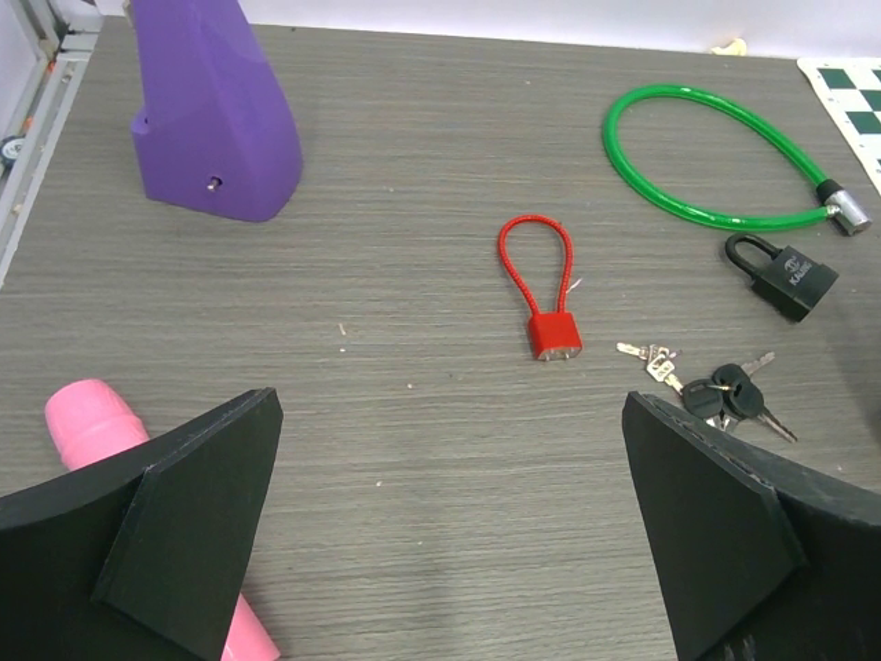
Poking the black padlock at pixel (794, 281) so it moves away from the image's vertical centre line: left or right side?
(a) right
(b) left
b
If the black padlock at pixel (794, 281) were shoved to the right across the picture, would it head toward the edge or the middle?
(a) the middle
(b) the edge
b
